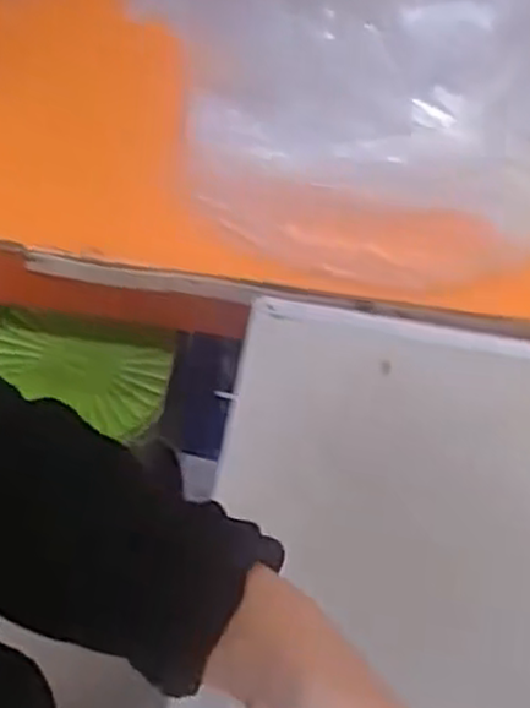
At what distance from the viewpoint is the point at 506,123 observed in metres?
0.704

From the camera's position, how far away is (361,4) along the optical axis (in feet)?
2.397

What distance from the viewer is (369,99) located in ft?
2.281

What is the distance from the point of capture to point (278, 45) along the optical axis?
711 millimetres

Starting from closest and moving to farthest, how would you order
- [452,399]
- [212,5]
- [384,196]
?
[452,399], [384,196], [212,5]

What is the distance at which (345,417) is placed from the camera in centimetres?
60.6

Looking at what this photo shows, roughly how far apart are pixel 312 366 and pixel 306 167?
152mm

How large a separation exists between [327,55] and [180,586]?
0.469m

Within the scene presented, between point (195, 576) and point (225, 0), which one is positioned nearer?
point (195, 576)

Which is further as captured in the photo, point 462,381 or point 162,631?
point 462,381

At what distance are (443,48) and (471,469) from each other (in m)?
0.344

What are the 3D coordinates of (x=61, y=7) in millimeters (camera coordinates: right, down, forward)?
(-174, -297, 771)

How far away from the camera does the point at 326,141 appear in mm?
671

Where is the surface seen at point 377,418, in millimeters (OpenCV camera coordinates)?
(71, 40, 603)

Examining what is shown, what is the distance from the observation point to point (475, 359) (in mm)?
601

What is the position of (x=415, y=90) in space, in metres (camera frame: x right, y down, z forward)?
(0.115, -0.202, 0.706)

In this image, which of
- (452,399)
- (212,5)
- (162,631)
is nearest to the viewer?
(162,631)

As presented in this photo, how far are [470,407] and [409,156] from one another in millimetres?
191

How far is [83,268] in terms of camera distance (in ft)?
2.136

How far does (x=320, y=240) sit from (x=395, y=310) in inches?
2.83

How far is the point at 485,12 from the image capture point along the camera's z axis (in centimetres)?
74.9

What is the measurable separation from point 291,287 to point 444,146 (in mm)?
158
